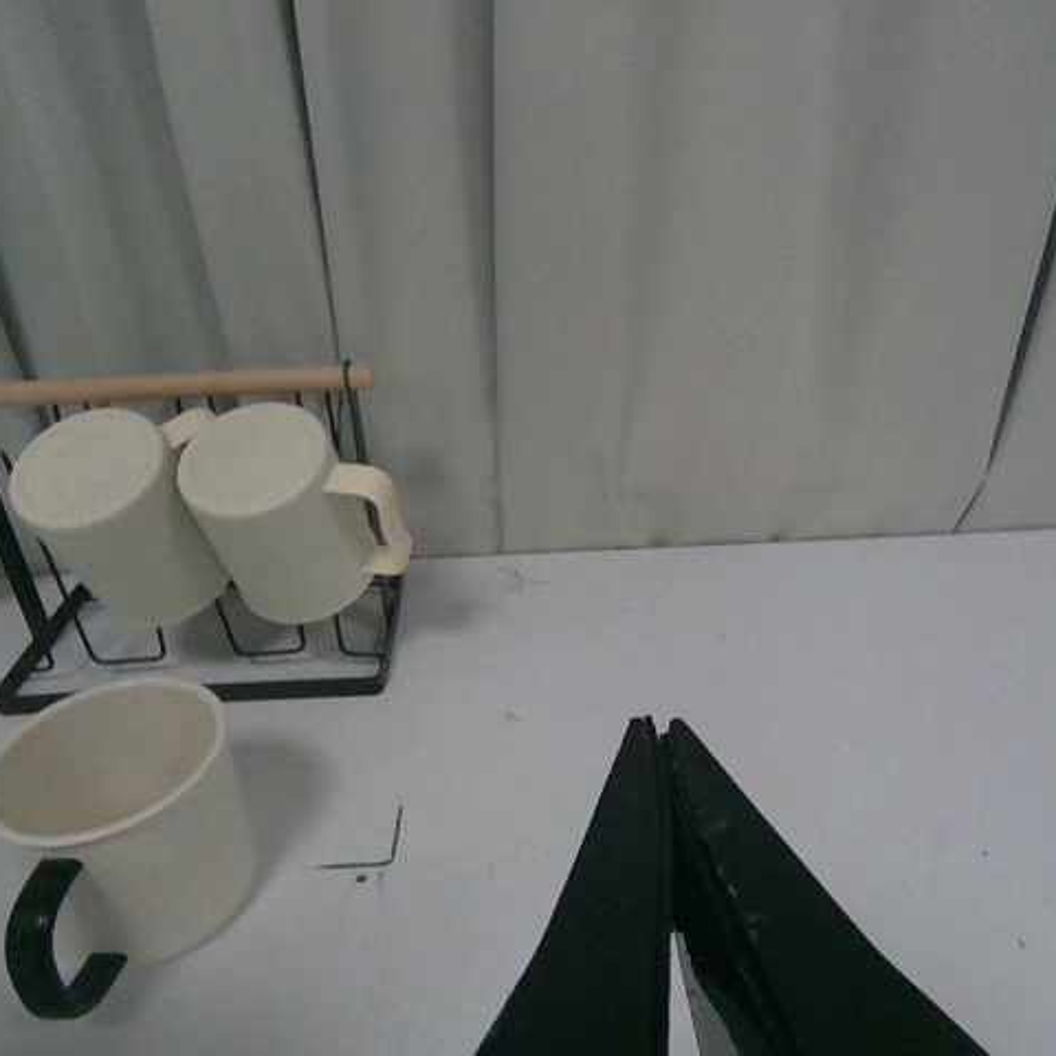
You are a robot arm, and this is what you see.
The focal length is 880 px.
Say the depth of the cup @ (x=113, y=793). The depth is 40.4 centimeters.
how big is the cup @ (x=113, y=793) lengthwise 11.6 centimeters.
